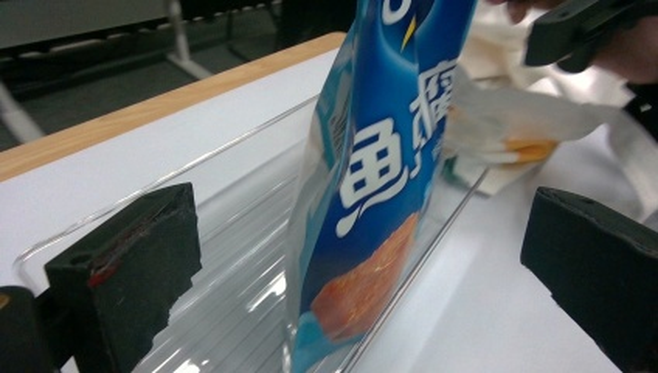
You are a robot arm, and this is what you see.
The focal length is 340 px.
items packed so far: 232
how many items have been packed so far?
232 items
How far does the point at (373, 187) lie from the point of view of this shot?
Approximately 13.5 cm.
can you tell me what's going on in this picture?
a blue snack packet with white characters stands in a clear plastic tray on a white table, with black gripper jaws on either side.
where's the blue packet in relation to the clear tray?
the blue packet is upright in the clear tray.
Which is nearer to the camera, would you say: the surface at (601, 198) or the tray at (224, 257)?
The tray at (224, 257).
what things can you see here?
blue snack packet, clear tray, white table, black gripper jaws
